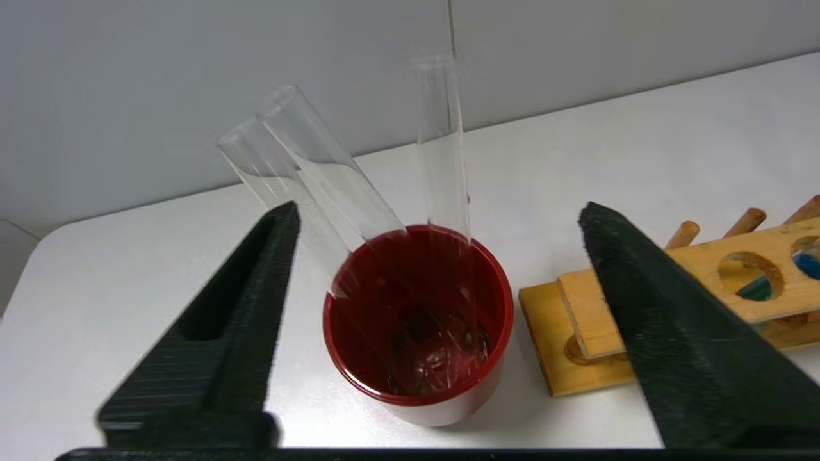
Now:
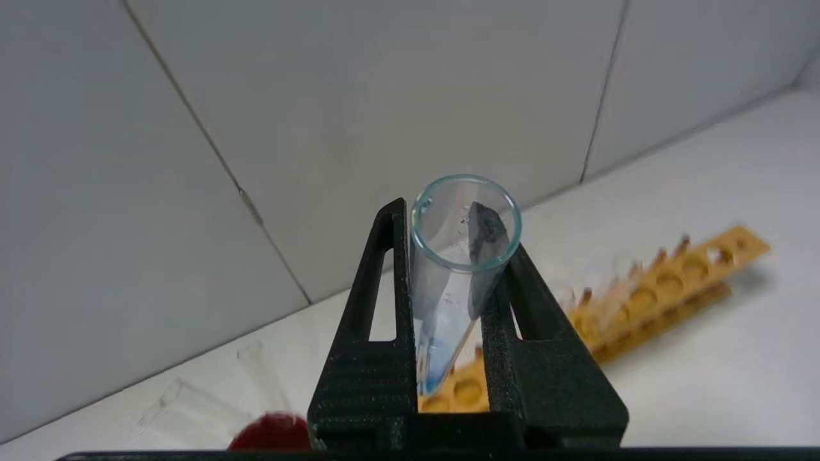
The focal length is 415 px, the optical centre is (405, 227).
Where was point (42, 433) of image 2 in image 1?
[104, 225]
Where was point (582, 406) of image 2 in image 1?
on the gripper
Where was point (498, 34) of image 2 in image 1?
out of view
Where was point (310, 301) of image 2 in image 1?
[452, 124]
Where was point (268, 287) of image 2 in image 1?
[406, 76]
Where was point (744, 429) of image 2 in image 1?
out of view
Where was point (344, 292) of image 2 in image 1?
[501, 123]
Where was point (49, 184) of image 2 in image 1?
out of view
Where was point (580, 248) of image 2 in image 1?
out of view
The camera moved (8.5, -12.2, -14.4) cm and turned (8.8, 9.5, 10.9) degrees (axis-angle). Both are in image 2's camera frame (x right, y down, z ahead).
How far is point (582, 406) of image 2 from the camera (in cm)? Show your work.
Same point in image 1: it moves with the camera, so can't triangulate
Estimated depth ≈ 6.8 cm
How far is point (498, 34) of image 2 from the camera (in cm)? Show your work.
Same point in image 1: out of view, so can't triangulate
Estimated depth ≈ 34.5 cm
